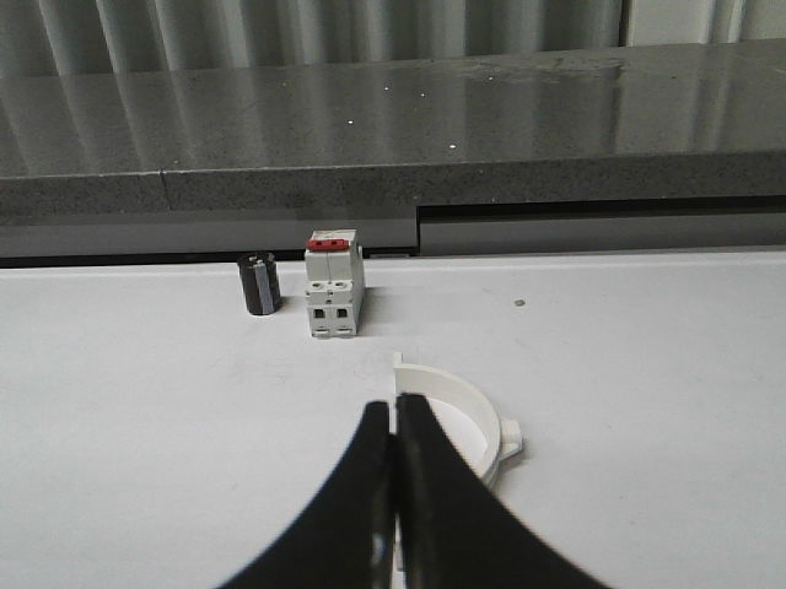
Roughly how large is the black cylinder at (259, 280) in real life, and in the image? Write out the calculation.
Physical size ≈ 5.2 cm
Edges: (254, 253), (266, 315)
Apparent size = sqrt((266 - 254)^2 + (315 - 253)^2) = 63 px
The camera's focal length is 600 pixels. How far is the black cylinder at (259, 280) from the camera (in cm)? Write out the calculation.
Distance = focal length * physical size / apparent size = 600 * 5.2 / 63 = 49.5 cm
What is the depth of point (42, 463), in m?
0.369
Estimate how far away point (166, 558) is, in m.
0.304
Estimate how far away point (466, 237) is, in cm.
57.7
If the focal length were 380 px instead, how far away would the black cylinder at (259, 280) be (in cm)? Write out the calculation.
Distance = focal length * physical size / apparent size = 380 * 5.2 / 63 = 31.4 cm
